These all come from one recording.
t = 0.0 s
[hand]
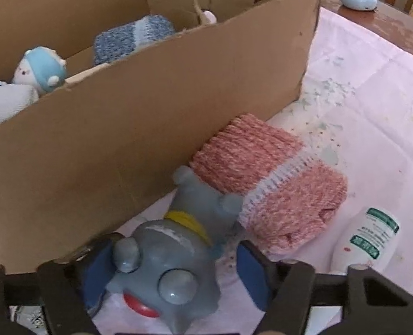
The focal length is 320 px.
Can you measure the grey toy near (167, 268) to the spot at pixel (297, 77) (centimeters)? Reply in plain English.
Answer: I'd say 17.2 centimetres.
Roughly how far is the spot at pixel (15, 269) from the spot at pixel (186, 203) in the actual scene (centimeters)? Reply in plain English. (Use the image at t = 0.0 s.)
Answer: approx 9.4 centimetres
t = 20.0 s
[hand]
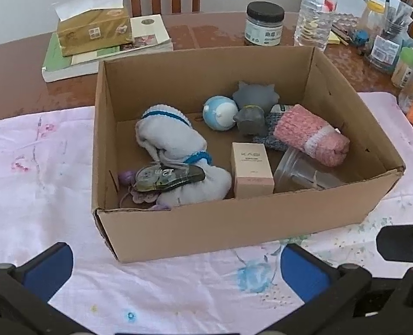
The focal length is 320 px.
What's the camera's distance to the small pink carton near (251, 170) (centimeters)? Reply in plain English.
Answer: 35.1 centimetres or so.
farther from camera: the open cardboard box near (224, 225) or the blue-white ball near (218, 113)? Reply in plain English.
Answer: The blue-white ball, I'd say.
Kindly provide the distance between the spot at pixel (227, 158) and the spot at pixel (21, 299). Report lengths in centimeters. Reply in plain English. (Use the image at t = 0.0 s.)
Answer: Straight line: 12.6 centimetres.
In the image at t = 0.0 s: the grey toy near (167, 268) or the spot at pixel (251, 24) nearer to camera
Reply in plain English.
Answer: The grey toy near (167, 268), I think.
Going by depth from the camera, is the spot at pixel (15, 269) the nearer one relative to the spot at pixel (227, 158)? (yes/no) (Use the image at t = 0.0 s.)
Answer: yes
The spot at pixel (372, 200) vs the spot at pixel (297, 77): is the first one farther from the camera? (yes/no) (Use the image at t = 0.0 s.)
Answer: no
